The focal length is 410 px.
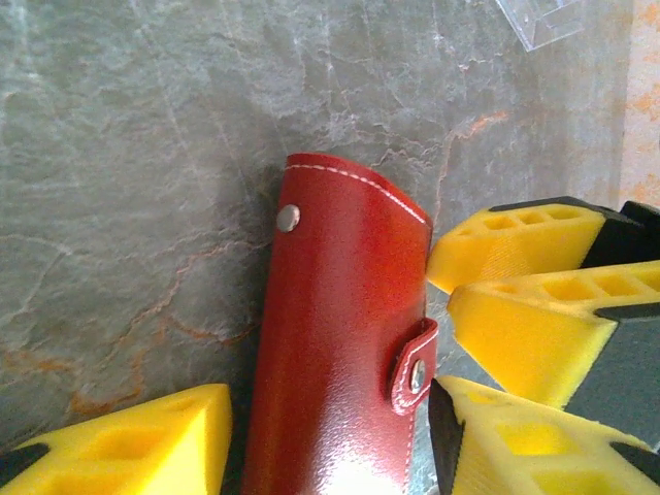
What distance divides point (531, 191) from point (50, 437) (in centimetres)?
29.6

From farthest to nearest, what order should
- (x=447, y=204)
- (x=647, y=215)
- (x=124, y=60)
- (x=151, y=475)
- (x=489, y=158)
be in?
(x=489, y=158)
(x=447, y=204)
(x=647, y=215)
(x=124, y=60)
(x=151, y=475)

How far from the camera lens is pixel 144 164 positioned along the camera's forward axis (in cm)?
8.3

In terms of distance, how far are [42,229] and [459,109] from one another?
0.174m

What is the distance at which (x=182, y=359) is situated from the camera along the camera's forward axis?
0.092 m

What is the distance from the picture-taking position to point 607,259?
145 mm

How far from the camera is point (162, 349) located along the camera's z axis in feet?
0.289

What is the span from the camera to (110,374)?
8.0cm

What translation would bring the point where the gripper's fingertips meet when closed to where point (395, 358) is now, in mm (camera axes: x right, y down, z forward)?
(18, -5, 16)

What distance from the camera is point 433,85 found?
17.0 centimetres

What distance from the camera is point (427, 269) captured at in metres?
0.146

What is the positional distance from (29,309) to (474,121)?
0.198 metres

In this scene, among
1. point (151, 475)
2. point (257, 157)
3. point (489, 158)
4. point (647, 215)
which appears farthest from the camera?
point (489, 158)

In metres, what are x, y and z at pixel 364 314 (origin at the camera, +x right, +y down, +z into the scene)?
(0.010, 0.016, 0.098)

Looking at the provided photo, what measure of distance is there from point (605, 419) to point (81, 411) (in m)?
0.123

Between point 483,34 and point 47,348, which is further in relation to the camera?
point 483,34

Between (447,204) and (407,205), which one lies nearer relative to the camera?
(407,205)

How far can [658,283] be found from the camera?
0.360 ft

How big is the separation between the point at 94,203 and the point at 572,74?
40.6 centimetres

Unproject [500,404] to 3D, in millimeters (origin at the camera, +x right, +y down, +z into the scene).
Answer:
(33, 29, 75)

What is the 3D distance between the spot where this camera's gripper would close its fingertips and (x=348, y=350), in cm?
1.2

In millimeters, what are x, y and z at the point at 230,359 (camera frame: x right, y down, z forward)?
(-24, 28, 102)

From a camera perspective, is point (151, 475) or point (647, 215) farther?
point (647, 215)

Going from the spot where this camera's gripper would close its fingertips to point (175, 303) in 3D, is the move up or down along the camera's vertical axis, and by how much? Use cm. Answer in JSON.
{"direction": "up", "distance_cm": 2.2}

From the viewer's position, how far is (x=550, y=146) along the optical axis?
0.312m

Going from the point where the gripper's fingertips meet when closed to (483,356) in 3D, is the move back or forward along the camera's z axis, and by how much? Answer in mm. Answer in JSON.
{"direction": "forward", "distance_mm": 20}

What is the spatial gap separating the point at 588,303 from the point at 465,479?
57 millimetres
